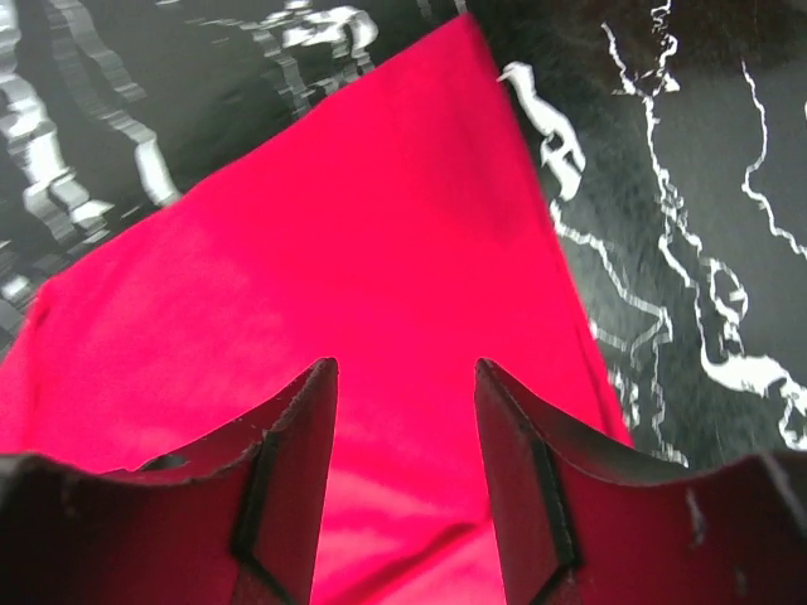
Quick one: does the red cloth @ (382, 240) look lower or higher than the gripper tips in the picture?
In the picture, the red cloth @ (382, 240) appears higher than the gripper tips.
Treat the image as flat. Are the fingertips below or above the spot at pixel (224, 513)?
In the image, the fingertips are above the spot at pixel (224, 513).
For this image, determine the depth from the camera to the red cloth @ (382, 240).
Roughly 0.196m.
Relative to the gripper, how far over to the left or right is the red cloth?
It comes to 0.008m left.
